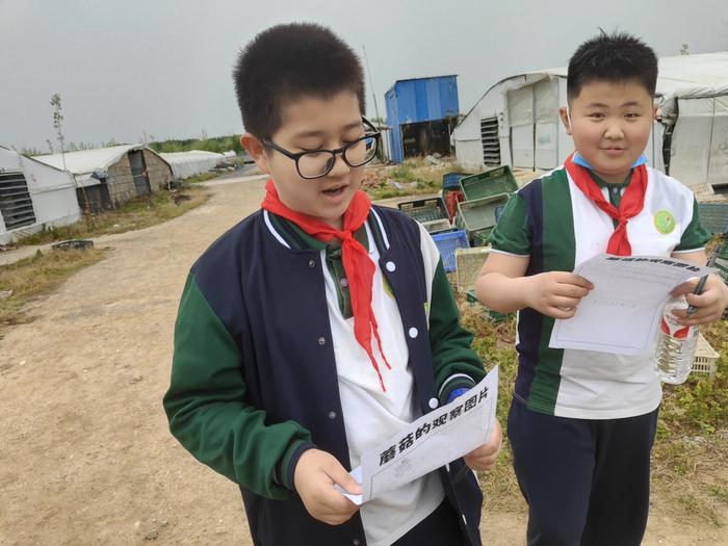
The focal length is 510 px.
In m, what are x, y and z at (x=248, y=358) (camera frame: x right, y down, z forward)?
(-0.26, 0.19, 1.14)

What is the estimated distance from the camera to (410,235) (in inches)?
52.7

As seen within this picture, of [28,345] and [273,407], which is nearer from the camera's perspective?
[273,407]

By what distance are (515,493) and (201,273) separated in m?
2.17

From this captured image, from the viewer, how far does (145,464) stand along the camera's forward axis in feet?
10.9

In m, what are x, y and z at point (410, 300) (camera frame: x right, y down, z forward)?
(0.11, 0.07, 1.25)

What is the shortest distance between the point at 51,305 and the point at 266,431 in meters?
7.30

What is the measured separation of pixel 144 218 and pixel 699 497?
15594mm

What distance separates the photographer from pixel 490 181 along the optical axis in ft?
23.8

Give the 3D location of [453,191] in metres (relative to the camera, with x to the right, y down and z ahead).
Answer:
(1.34, -1.21, 7.60)

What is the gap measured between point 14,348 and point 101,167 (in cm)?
1310

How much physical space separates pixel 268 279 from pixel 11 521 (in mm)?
2896

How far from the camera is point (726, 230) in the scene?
515 cm

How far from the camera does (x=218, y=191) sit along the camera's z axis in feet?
72.9

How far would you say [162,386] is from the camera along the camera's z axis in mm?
4352

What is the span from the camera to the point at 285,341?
1125 mm

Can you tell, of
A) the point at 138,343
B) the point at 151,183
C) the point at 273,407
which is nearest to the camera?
the point at 273,407

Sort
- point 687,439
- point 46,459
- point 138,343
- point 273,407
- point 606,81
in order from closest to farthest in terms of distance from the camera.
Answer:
point 273,407 < point 606,81 < point 687,439 < point 46,459 < point 138,343

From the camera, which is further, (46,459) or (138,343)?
(138,343)

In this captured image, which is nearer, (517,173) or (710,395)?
(710,395)

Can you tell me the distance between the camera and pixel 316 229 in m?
1.16

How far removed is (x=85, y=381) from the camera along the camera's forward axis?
4.61 meters

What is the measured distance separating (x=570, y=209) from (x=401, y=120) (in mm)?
23112
